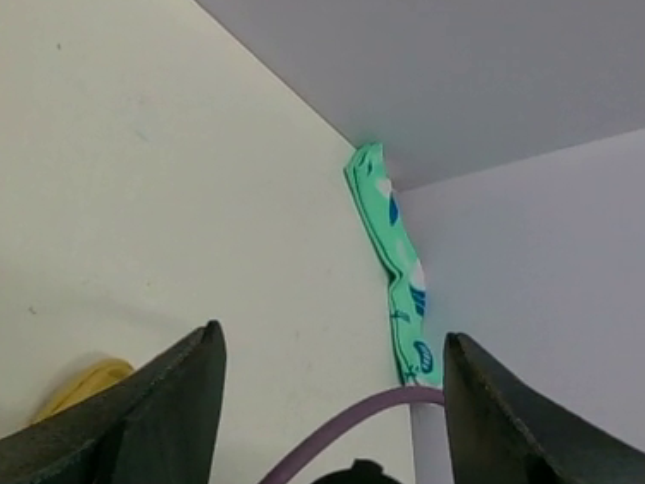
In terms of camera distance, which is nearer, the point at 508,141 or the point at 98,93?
the point at 98,93

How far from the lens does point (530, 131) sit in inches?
35.70

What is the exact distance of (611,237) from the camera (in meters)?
0.886

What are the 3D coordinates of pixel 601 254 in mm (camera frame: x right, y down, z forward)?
(377, 17, 886)

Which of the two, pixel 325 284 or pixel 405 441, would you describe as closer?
pixel 325 284

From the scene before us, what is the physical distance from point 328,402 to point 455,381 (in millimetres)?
610

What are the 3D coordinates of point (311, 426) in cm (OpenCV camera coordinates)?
(-1.1, 18.8, 68.0)

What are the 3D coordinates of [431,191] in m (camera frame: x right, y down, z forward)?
(0.171, -0.079, 1.047)

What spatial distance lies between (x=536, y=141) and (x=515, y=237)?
0.138 m

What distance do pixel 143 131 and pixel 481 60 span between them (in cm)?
40.0

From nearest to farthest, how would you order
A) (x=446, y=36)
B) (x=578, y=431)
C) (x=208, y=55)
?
(x=578, y=431), (x=208, y=55), (x=446, y=36)

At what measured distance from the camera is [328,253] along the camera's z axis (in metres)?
0.798

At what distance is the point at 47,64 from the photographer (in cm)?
47.8

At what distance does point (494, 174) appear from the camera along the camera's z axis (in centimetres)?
100.0

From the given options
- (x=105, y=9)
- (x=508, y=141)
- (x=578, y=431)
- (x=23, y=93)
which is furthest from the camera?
(x=508, y=141)

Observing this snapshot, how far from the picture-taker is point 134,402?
0.100 meters

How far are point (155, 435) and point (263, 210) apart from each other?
1.940 ft

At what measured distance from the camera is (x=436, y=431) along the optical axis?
920 millimetres

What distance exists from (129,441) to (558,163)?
94.8 centimetres

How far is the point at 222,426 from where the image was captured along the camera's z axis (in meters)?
0.558

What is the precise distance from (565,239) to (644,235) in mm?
103

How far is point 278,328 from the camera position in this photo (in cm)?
66.7

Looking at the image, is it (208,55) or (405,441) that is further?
(405,441)
